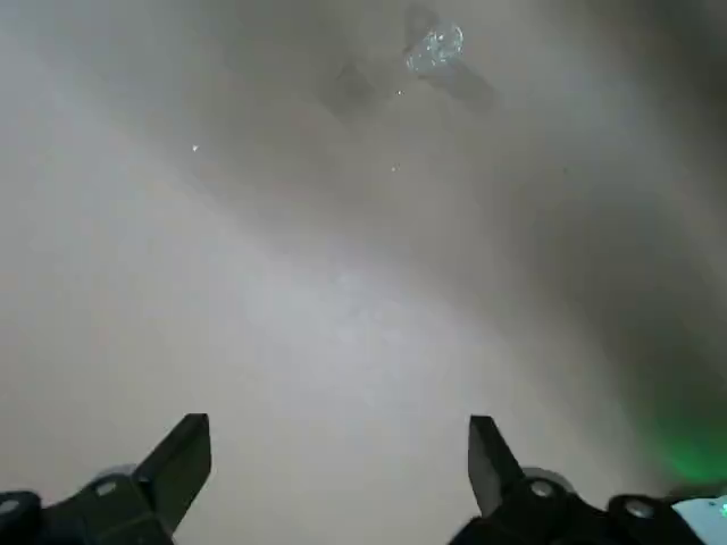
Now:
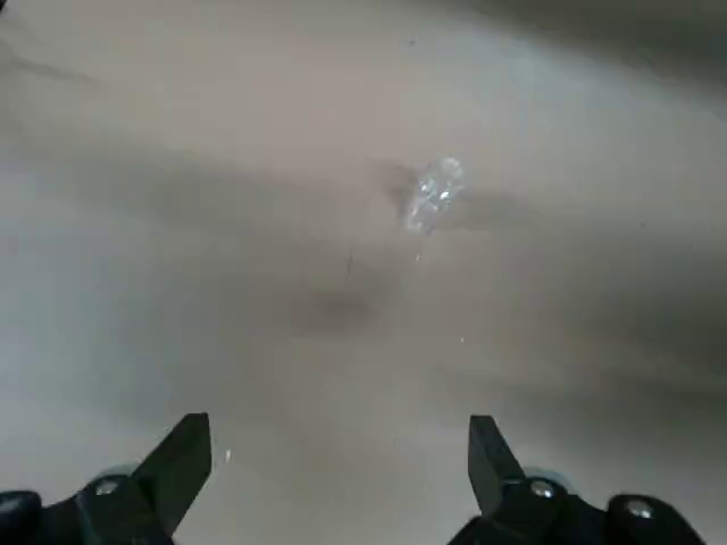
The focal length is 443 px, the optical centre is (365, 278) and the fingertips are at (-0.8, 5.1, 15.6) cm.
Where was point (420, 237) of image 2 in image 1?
[413, 78]
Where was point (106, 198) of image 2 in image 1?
out of view
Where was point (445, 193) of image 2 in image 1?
[442, 53]
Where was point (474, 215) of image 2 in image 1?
[457, 84]
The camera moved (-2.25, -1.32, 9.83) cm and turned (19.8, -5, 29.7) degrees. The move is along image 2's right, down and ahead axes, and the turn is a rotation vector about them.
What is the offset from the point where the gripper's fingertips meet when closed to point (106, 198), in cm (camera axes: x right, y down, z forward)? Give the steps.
Same point in image 1: out of view, so can't triangulate
Depth ≈ 31.1 cm
Right of the camera ≈ -18.4 cm
Down from the camera ≈ -5.7 cm
Offset = (right, down, depth) - fingertips = (-18.4, -5.7, 31.1) - (-0.8, 5.1, 15.6) = (-17.6, -10.8, 15.5) cm
Between the fingers? no
